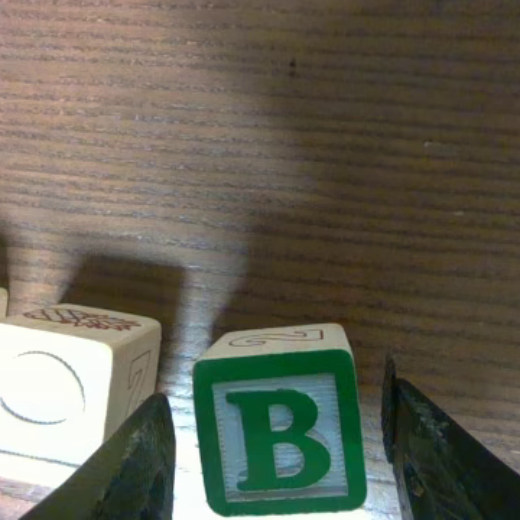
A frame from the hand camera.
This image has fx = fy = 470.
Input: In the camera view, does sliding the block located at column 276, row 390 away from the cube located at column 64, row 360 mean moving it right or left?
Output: Right
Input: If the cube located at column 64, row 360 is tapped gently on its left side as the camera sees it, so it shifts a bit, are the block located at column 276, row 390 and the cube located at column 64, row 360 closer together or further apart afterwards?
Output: Closer together
